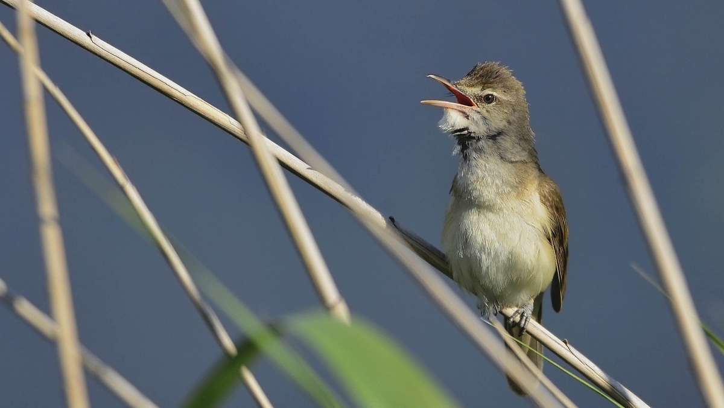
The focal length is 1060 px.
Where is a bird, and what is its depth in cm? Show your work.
Pixel: (502, 204)
Edge pixels: (476, 64), (525, 392)
Span in pixels = √((525 − 476)² + (392 − 64)²) = 332 px
Actual span ≈ 16.0 cm
Distance from the camera = focal length × actual span ÷ span in pixels = 1060 × 16.0 ÷ 332 = 51.1 cm
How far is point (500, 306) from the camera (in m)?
0.529
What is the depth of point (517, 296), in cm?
52.2
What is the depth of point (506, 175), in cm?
50.4
